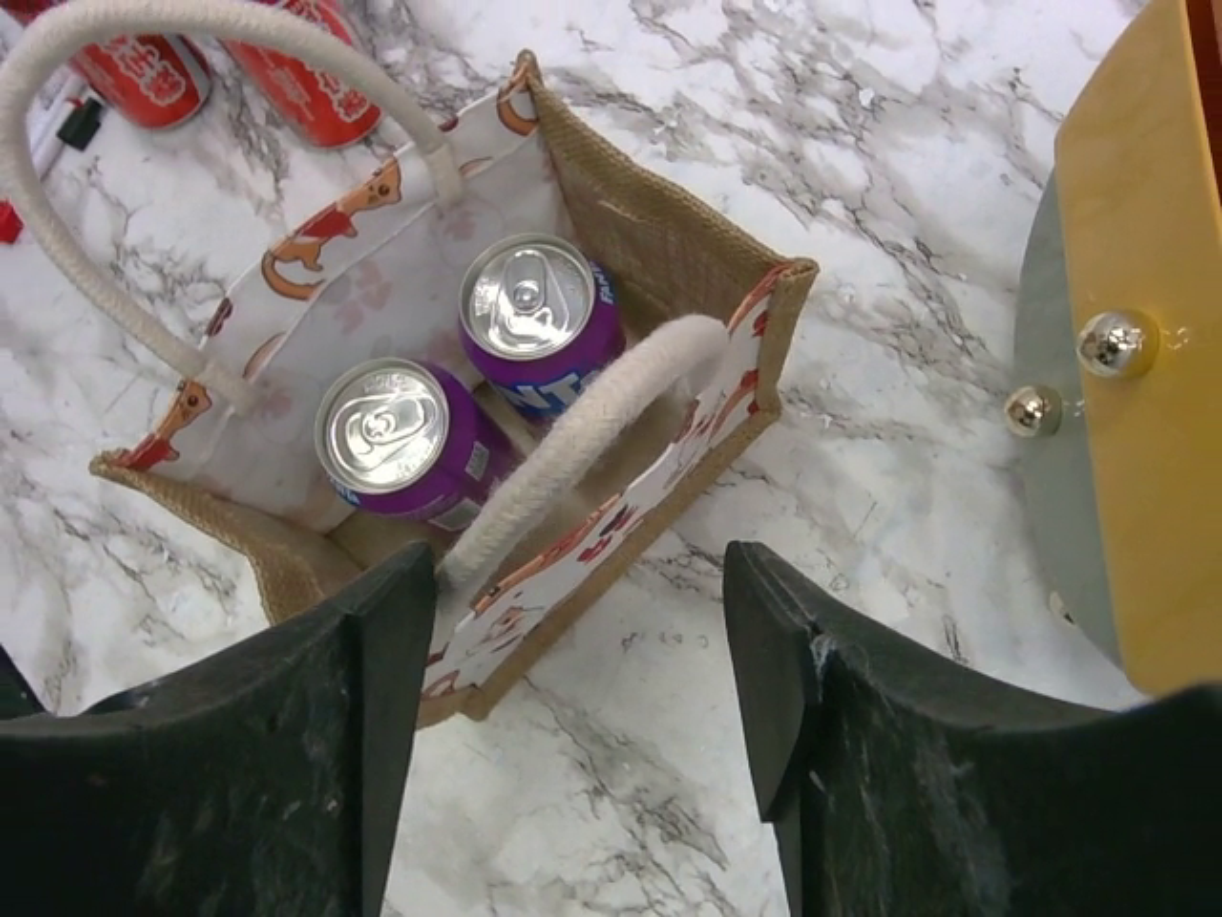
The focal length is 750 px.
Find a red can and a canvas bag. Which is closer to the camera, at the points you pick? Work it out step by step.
Red can: at (329, 113), depth ≈ 42.4 cm
Canvas bag: at (711, 300), depth ≈ 30.6 cm
Compare the depths: 30.6 < 42.4
Closer to the camera: canvas bag
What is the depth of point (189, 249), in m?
0.454
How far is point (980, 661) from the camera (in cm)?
34.8
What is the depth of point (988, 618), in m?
0.352
